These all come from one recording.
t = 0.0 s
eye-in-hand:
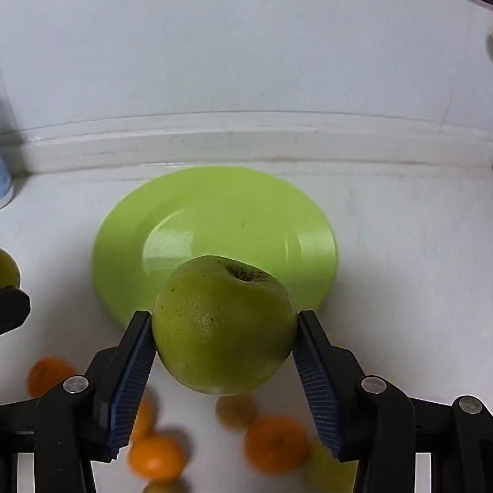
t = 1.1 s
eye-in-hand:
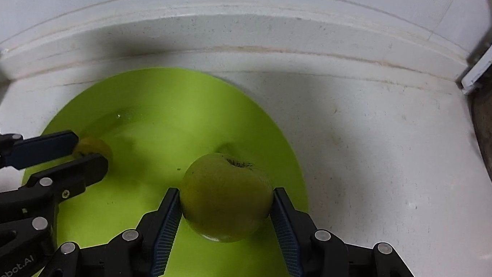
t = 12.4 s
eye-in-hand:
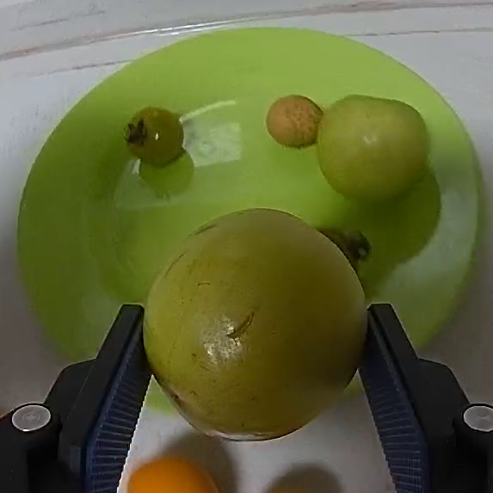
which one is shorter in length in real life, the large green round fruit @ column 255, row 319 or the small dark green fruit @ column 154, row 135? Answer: small dark green fruit
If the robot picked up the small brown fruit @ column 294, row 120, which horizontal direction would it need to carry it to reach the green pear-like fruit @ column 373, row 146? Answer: right
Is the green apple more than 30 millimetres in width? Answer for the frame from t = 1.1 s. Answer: Yes.
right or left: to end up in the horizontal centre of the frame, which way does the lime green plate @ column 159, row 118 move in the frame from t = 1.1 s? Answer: right
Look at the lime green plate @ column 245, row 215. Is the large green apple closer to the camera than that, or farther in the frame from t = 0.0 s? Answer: closer
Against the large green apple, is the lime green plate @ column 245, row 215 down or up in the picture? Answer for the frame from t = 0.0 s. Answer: up
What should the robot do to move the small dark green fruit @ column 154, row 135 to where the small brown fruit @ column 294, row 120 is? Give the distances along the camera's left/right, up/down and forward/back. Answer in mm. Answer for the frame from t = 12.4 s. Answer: right: 68, up: 7, back: 0
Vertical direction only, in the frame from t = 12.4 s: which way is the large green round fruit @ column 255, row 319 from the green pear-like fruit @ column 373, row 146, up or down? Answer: down
